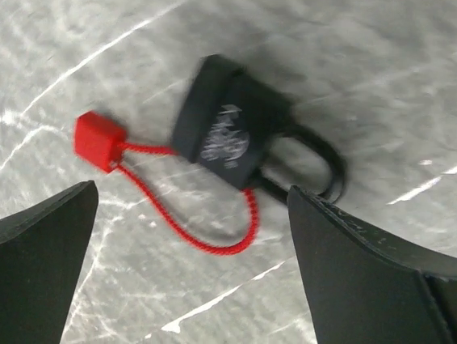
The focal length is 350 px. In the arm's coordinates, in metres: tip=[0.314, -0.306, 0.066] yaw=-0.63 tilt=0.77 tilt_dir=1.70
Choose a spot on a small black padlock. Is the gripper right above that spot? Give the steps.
Small black padlock: at (233, 116)
Where the gripper would land: (229, 168)
Gap right in the image ≈ 0.001 m
Gap up in the image ≈ 0.027 m
Image right, in the arm's axes = (cos(yaw), sin(yaw)) = (cos(-0.63), sin(-0.63)) = (0.808, -0.589)
Image up, in the arm's axes = (-sin(yaw), cos(yaw)) = (0.589, 0.808)
Move = gap right × image right + gap up × image up = 0.001 × (0.808, -0.589) + 0.027 × (0.589, 0.808) = (0.017, 0.021) m
Goal = tip + move = (0.314, -0.306) + (0.017, 0.021) = (0.331, -0.285) m
Distance to move = √(0.017² + 0.021²) = 0.027 m
Lined up (within 0.02 m)? 0.027 ≥ 0.02, so no
